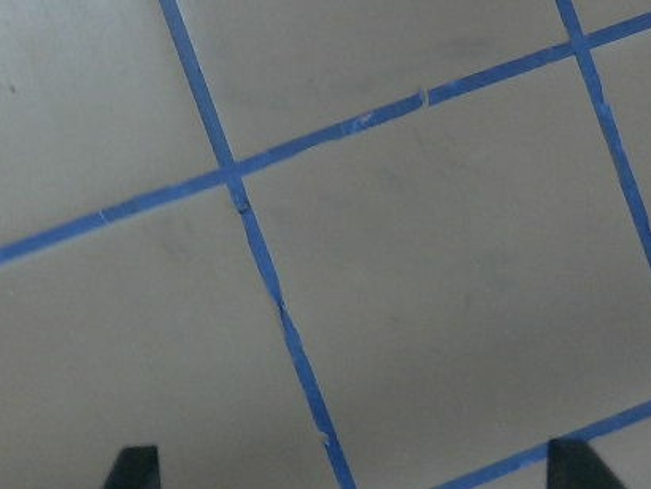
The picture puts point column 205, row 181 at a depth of 46.4 centimetres.
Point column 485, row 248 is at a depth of 48.0 centimetres.
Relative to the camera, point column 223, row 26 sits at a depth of 45.7 centimetres.
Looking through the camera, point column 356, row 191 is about 47.1 centimetres away.
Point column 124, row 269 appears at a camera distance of 46.4 centimetres.
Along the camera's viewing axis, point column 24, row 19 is 44.7 centimetres out.
